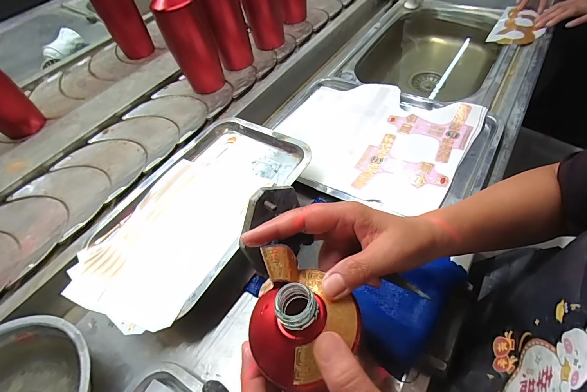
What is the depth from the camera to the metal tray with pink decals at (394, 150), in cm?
54.5
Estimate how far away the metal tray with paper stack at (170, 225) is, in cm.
44.7
